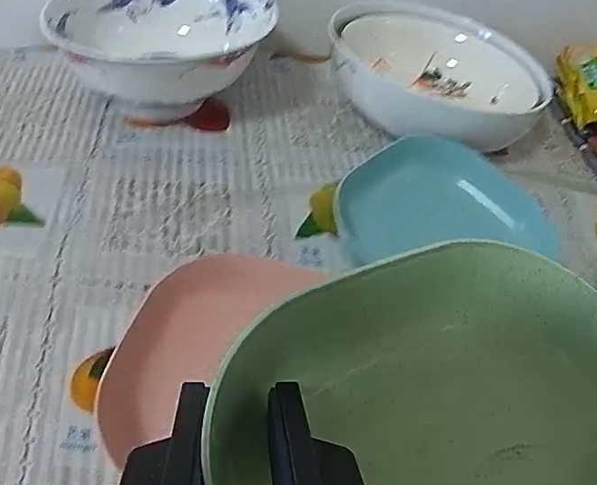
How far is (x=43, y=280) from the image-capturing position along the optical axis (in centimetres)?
29.1

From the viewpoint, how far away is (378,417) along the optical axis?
0.456 ft

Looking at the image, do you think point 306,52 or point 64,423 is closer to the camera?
point 64,423

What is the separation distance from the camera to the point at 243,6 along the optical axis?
0.43 m

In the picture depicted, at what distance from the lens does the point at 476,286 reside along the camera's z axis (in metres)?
0.16

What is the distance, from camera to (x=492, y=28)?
0.54m

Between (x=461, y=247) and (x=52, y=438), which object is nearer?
(x=461, y=247)

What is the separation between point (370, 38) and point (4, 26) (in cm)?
35.1

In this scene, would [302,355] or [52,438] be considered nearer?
[302,355]

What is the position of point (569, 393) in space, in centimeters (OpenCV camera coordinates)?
(8.7, 4.6, 15.5)

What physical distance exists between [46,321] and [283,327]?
0.20 m

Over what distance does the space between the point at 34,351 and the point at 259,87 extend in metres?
0.30

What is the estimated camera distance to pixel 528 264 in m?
0.16

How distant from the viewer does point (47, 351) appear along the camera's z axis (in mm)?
262

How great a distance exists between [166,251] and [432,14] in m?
0.36

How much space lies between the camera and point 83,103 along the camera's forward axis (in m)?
0.41

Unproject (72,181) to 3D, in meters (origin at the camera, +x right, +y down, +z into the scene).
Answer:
(-0.151, -0.042, 0.349)
